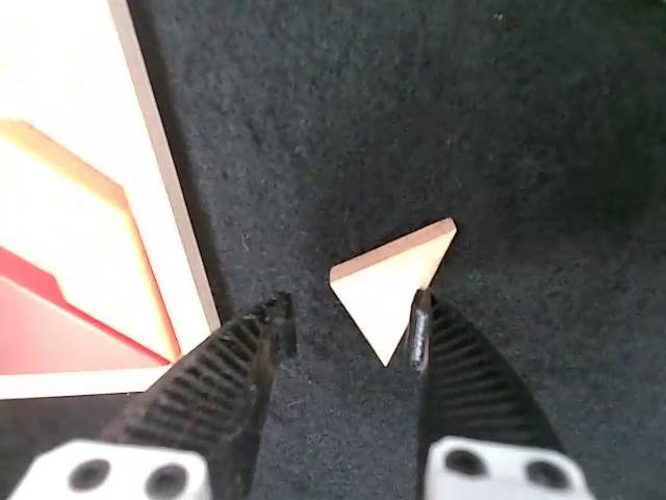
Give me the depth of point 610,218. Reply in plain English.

Looks like 119 mm.

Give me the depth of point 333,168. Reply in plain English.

Looks like 115 mm.

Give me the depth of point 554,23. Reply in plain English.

Looks like 98 mm.

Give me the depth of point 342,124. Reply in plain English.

Looks like 110 mm.

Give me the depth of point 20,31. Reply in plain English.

Looks like 102 mm.

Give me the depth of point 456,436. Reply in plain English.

Looks like 81 mm.

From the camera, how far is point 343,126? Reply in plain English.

Maybe 110 mm.

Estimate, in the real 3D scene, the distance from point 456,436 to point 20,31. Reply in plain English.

Close to 120 mm.

